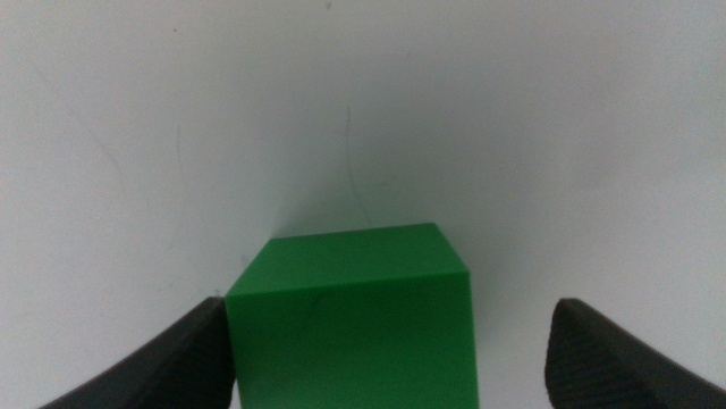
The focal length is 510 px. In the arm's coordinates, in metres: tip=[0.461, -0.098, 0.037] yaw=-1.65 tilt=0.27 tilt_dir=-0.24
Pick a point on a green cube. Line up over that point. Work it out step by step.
Green cube: at (353, 315)
Spot straight below the gripper: (387, 345)
Error right in the image ≈ -0.009 m
Error up in the image ≈ 0.011 m
Image right, in the arm's axes = (cos(yaw), sin(yaw)) = (cos(-1.65), sin(-1.65)) = (-0.079, -0.997)
Image up, in the arm's axes = (-sin(yaw), cos(yaw)) = (0.997, -0.079)
Move = error right × image right + error up × image up = -0.009 × (-0.079, -0.997) + 0.011 × (0.997, -0.079) = (0.012, 0.008) m
New position = tip + move = (0.461, -0.098) + (0.012, 0.008) = (0.473, -0.090) m
Distance to move = √(0.012² + 0.008²) = 0.014 m
Already lined up (within 0.02 m)? 0.014 < 0.02, so yes
